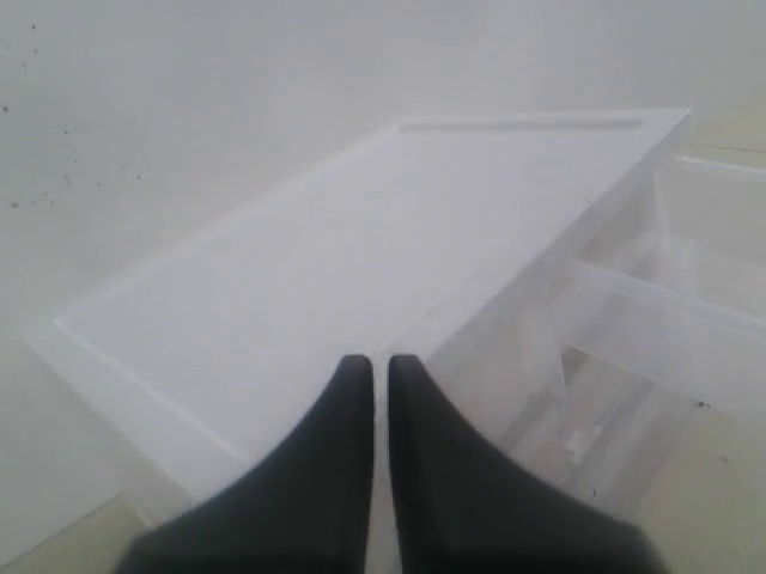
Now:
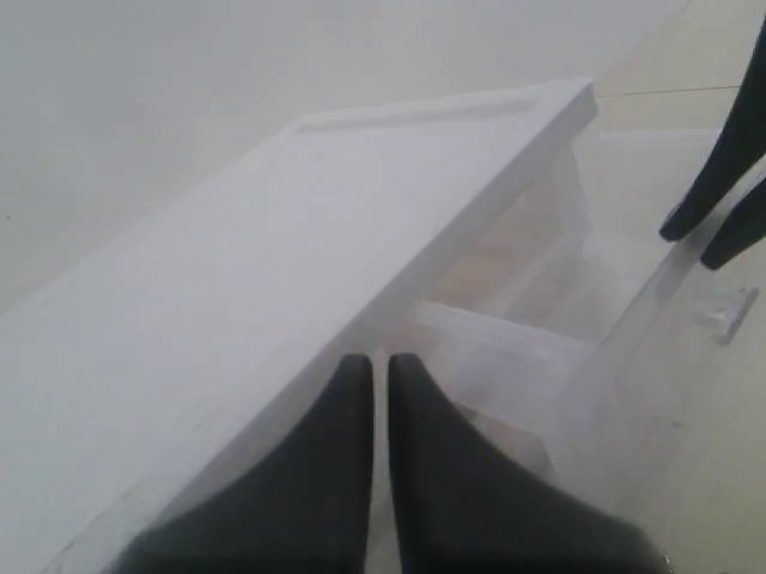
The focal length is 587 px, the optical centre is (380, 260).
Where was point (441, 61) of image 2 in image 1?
[540, 89]
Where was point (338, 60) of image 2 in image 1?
[445, 77]
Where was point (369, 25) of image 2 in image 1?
[479, 47]
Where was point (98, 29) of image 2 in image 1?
[239, 22]
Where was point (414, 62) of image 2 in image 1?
[515, 87]
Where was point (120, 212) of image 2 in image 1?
[228, 190]
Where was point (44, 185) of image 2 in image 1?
[169, 157]
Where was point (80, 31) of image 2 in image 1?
[224, 23]
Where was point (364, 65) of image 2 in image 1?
[468, 84]
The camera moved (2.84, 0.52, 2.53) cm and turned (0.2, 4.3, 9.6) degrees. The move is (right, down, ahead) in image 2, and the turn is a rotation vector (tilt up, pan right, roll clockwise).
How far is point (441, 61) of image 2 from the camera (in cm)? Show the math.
In image 1: (540, 89)
Lens distortion: small
Corrected for the turn = (540, 89) rotated by (-0.2, -4.3, -9.6) degrees = (464, 74)
Shift in x = 464 − 441 = 23 px
Pixels from centre = 464 − 380 = 84 px
Depth = (focal length × move right − pixels from centre × move ahead) ÷ shift = (587 × 2.84 − 84 × 2.53) ÷ 23 = (1667.08 − 212.52) ÷ 23 = 1454.56 ÷ 23 = 63.2 cm
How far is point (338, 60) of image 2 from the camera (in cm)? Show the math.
In image 1: (445, 77)
Lens distortion: small
Corrected for the turn = (445, 77) rotated by (-0.2, -4.3, -9.6) degrees = (370, 75)
Shift in x = 370 − 338 = 32 px
Pixels from centre = 370 − 380 = -10 px
Depth = (focal length × move right − pixels from centre × move ahead) ÷ shift = (587 × 2.84 − (-10) × 2.53) ÷ 32 = (1667.08 − (-25.3)) ÷ 32 = 1692.38 ÷ 32 = 52.9 cm
